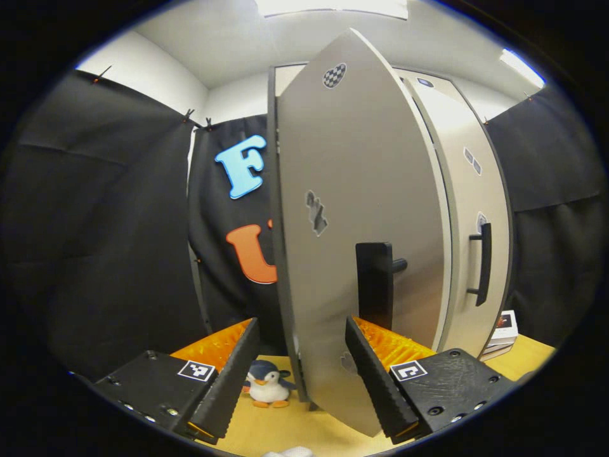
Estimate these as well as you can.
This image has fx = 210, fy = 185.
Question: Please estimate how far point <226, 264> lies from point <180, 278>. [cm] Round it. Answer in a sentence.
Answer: It comes to 25 centimetres.

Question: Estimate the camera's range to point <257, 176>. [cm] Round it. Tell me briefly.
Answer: Looks like 98 centimetres.

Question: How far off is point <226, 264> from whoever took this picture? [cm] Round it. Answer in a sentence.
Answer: The camera is 96 centimetres from point <226, 264>.

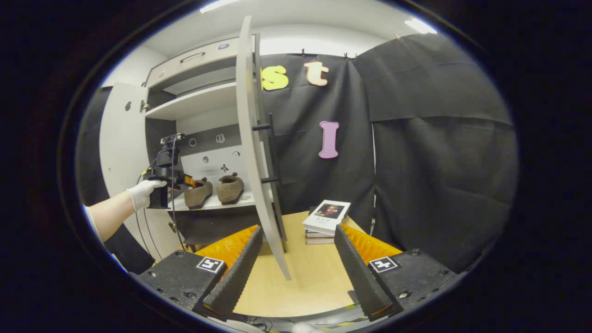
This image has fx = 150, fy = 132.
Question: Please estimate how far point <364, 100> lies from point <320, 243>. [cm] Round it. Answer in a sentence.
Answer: It comes to 118 centimetres.

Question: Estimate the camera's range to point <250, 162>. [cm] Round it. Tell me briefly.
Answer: Looks like 21 centimetres.

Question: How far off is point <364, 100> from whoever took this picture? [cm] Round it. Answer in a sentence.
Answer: The camera is 97 centimetres from point <364, 100>.

